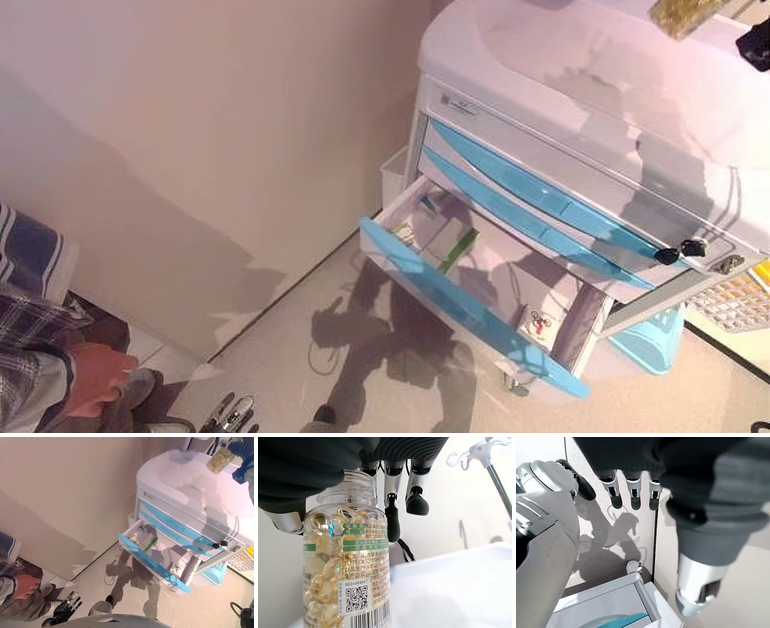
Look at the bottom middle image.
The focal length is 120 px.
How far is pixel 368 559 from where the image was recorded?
7.9 centimetres

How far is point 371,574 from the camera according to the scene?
0.080m

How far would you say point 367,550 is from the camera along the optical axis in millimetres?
79

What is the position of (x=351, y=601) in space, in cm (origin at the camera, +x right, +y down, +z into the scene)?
(-1.9, 4.0, 7.2)

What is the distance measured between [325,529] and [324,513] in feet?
0.033

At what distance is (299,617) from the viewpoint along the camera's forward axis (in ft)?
1.529

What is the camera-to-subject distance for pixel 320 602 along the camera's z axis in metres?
0.071

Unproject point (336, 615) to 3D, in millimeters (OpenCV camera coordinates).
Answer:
(-27, 46, 69)

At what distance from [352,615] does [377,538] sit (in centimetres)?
4.8

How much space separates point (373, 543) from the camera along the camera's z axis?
8.2cm

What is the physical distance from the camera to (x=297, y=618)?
461 mm

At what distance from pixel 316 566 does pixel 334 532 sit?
0.023 metres

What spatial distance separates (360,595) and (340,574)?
0.059 ft

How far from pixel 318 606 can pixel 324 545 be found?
3.6cm

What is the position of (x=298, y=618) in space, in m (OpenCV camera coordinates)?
(-0.323, 0.324, 0.465)

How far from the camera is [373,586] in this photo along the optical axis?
80 mm

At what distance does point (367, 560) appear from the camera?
0.258ft

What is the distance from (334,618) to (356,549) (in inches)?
1.57
